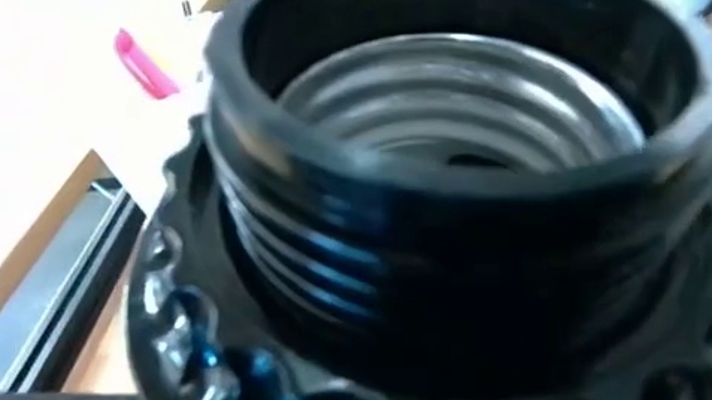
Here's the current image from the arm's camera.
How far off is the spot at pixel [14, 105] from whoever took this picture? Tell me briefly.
Approximately 65.5 centimetres.

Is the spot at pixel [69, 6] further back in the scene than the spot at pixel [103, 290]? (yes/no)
yes

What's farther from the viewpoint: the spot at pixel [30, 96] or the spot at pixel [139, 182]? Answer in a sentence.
The spot at pixel [30, 96] is the farther one.

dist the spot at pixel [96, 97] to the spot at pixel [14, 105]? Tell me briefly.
Somewhere around 43.6 centimetres.

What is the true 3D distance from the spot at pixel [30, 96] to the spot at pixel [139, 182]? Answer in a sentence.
That's roughly 47.7 centimetres.

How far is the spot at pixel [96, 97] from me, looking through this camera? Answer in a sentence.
It's 31.7 centimetres away.

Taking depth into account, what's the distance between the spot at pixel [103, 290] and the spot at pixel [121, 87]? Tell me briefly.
Straight line: 13.6 centimetres.

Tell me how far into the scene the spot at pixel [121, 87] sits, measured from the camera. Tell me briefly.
Close to 32.9 centimetres.

